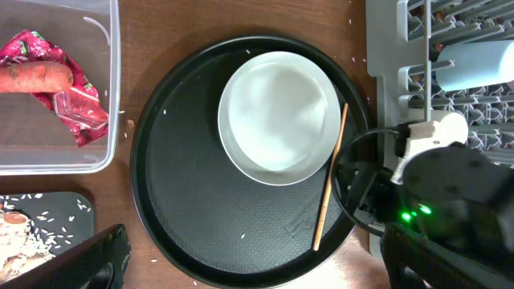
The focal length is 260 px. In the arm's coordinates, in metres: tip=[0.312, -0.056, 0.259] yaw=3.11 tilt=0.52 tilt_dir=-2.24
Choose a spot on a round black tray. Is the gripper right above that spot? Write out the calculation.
Round black tray: at (229, 225)
Going straight down, the gripper lands at: (192, 160)
Error right in the picture ≈ 0.051 m
Error up in the picture ≈ -0.094 m
Picture right, in the arm's axes = (cos(yaw), sin(yaw)) = (cos(3.11), sin(3.11)) = (-1.000, 0.032)
Picture up, in the arm's axes = (-sin(yaw), cos(yaw)) = (-0.032, -1.000)
Move = error right * picture right + error up * picture up = 0.051 * (-1.000, 0.032) + (-0.094) * (-0.032, -1.000) = (-0.048, 0.096) m
Goal = tip + move = (0.312, -0.056) + (-0.048, 0.096) = (0.264, 0.040) m
Distance to move = sqrt((-0.048)^2 + 0.096^2) = 0.107 m
Lined up (within 0.02 m)? 0.107 >= 0.02, so no
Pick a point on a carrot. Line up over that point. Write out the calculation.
Carrot: at (42, 76)
Going straight down, the gripper lands at: (192, 160)
Error right in the picture ≈ -0.152 m
Error up in the picture ≈ 0.093 m
Picture right, in the arm's axes = (cos(yaw), sin(yaw)) = (cos(3.11), sin(3.11)) = (-1.000, 0.032)
Picture up, in the arm's axes = (-sin(yaw), cos(yaw)) = (-0.032, -1.000)
Move = error right * picture right + error up * picture up = -0.152 * (-1.000, 0.032) + 0.093 * (-0.032, -1.000) = (0.149, -0.098) m
Goal = tip + move = (0.312, -0.056) + (0.149, -0.098) = (0.461, -0.154) m
Distance to move = sqrt(0.149^2 + (-0.098)^2) = 0.178 m
Lined up already (within 0.02 m)? 0.178 >= 0.02, so no
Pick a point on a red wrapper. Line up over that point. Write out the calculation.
Red wrapper: at (74, 103)
Going straight down, the gripper lands at: (192, 160)
Error right in the picture ≈ -0.131 m
Error up in the picture ≈ 0.069 m
Picture right, in the arm's axes = (cos(yaw), sin(yaw)) = (cos(3.11), sin(3.11)) = (-1.000, 0.032)
Picture up, in the arm's axes = (-sin(yaw), cos(yaw)) = (-0.032, -1.000)
Move = error right * picture right + error up * picture up = -0.131 * (-1.000, 0.032) + 0.069 * (-0.032, -1.000) = (0.129, -0.073) m
Goal = tip + move = (0.312, -0.056) + (0.129, -0.073) = (0.441, -0.129) m
Distance to move = sqrt(0.129^2 + (-0.073)^2) = 0.148 m
Lined up already (within 0.02 m)? 0.148 >= 0.02, so no
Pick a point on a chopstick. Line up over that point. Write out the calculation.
Chopstick: at (345, 109)
Going straight down, the gripper lands at: (192, 160)
Error right in the picture ≈ 0.237 m
Error up in the picture ≈ 0.075 m
Picture right, in the arm's axes = (cos(yaw), sin(yaw)) = (cos(3.11), sin(3.11)) = (-1.000, 0.032)
Picture up, in the arm's axes = (-sin(yaw), cos(yaw)) = (-0.032, -1.000)
Move = error right * picture right + error up * picture up = 0.237 * (-1.000, 0.032) + 0.075 * (-0.032, -1.000) = (-0.239, -0.067) m
Goal = tip + move = (0.312, -0.056) + (-0.239, -0.067) = (0.073, -0.123) m
Distance to move = sqrt((-0.239)^2 + (-0.067)^2) = 0.248 m
Lined up already (within 0.02 m)? 0.248 >= 0.02, so no
